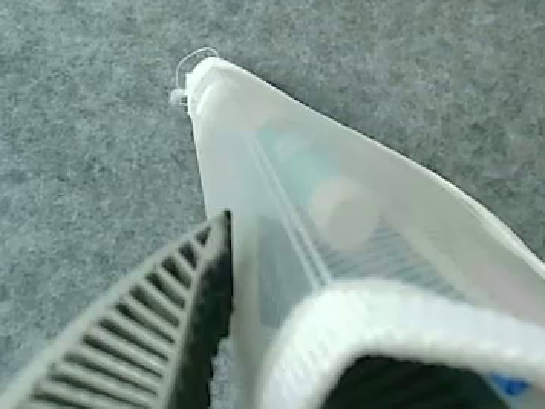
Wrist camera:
which nearer pixel (45, 379) or pixel (86, 55): Pixel (45, 379).
estimated depth of pixel (68, 65): 12.4 inches.
pixel (68, 65) to pixel (86, 55) straight line: 0.4 inches.
3D dist pixel (89, 100) to pixel (322, 32): 4.4 inches.
range to pixel (509, 172): 12.5 inches.
pixel (9, 308) depth (from camera): 11.6 inches.
